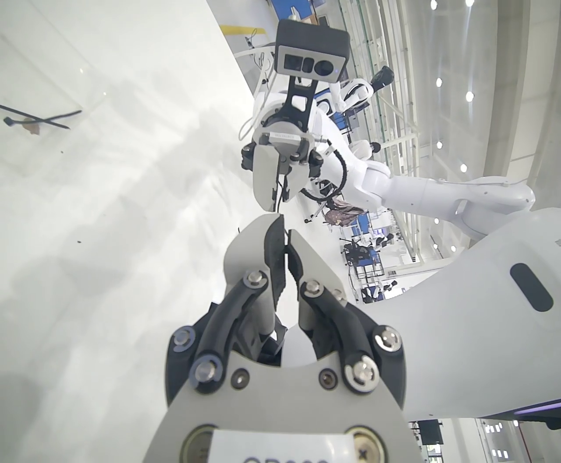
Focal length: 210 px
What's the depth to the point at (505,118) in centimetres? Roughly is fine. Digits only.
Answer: 333
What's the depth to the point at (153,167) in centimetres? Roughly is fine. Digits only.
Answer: 24
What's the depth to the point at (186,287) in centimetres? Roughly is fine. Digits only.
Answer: 25
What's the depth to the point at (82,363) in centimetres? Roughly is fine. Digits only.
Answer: 14
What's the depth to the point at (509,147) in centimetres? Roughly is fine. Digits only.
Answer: 342
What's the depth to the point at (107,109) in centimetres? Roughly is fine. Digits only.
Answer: 21
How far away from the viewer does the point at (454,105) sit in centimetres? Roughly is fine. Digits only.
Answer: 420
